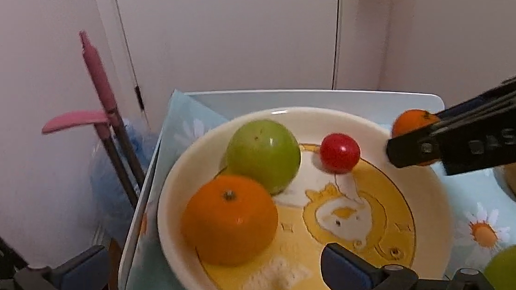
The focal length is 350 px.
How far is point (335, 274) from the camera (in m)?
0.121
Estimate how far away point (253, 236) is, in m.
0.198
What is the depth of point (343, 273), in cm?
11.4
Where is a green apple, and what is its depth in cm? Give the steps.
Pixel: (264, 151)
Opposite edges: (232, 136), (297, 170)
Apparent span = √((297 − 232)² + (170 − 136)²) = 73 px
Actual span ≈ 5.3 cm
Distance = focal length × actual span / apparent span = 350 × 5.3 / 73 = 25.4 cm
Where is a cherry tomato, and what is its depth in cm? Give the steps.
Pixel: (338, 149)
Opposite edges: (339, 133), (339, 173)
Apparent span = 173 − 133 = 40 px
Actual span ≈ 3.1 cm
Distance = focal length × actual span / apparent span = 350 × 3.1 / 40 = 27.1 cm
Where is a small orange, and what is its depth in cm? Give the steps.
Pixel: (230, 221)
Opposite edges: (195, 248), (266, 191)
Apparent span = √((266 − 195)² + (248 − 191)²) = 91 px
Actual span ≈ 5.6 cm
Distance = focal length × actual span / apparent span = 350 × 5.6 / 91 = 21.5 cm
